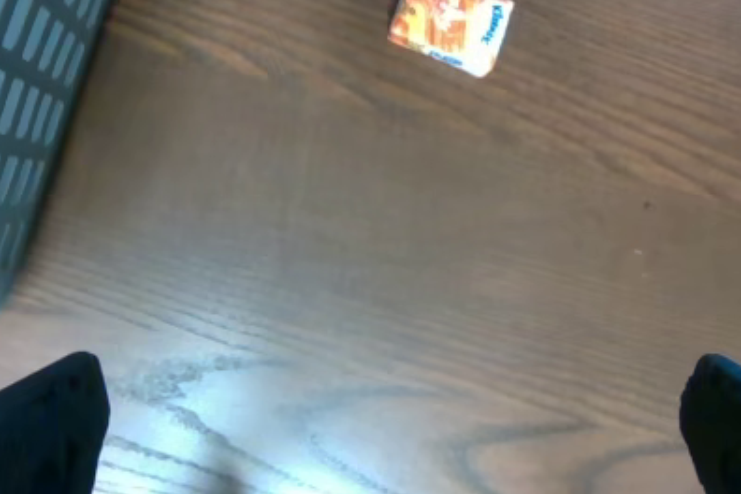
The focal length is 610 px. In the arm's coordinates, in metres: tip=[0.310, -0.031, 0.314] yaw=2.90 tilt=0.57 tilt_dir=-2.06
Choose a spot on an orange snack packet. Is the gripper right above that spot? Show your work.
Orange snack packet: at (451, 15)
Spot straight below the gripper: (313, 267)
Gap right in the image ≈ 0.088 m
Gap up in the image ≈ 0.172 m
Image right, in the arm's axes = (cos(yaw), sin(yaw)) = (cos(2.90), sin(2.90)) = (-0.971, 0.239)
Image up, in the arm's axes = (-sin(yaw), cos(yaw)) = (-0.239, -0.971)
Move = gap right × image right + gap up × image up = 0.088 × (-0.971, 0.239) + 0.172 × (-0.239, -0.971) = (-0.127, -0.146) m
New position = tip + move = (0.310, -0.031) + (-0.127, -0.146) = (0.183, -0.177) m
Length of the move = √((-0.127)² + (-0.146)²) = 0.194 m
Lined up (within 0.02 m)? 0.194 ≥ 0.02, so no
